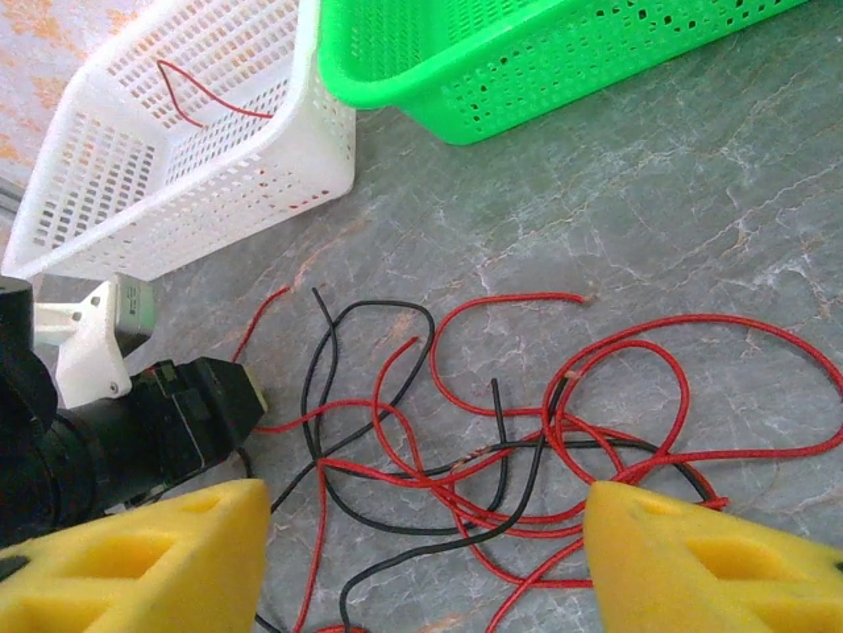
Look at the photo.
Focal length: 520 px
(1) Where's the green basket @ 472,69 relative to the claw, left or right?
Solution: right
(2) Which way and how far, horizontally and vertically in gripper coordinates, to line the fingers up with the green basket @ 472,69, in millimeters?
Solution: right 22; up 69
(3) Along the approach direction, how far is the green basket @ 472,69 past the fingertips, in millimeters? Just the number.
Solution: 217
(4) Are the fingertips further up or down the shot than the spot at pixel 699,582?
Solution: up
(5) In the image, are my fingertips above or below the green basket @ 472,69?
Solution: below
